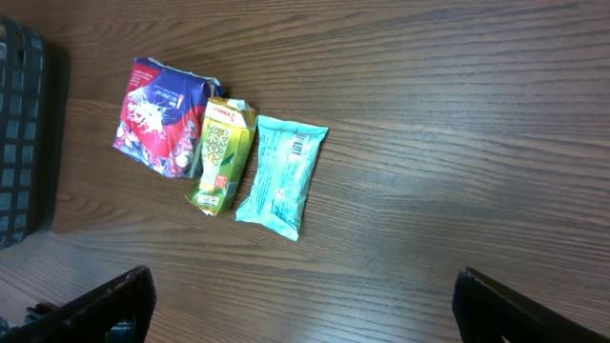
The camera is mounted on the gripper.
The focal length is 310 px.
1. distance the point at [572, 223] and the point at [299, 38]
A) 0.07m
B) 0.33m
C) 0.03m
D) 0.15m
B)
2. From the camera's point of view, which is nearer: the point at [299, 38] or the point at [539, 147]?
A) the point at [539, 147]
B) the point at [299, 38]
A)
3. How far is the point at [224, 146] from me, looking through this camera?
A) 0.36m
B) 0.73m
A)
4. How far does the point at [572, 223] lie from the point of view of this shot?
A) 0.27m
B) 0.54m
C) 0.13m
A)
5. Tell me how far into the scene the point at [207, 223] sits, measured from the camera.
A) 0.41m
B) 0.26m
A)
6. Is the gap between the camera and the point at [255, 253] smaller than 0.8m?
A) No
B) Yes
B)
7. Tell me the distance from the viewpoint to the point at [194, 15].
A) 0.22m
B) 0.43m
B)
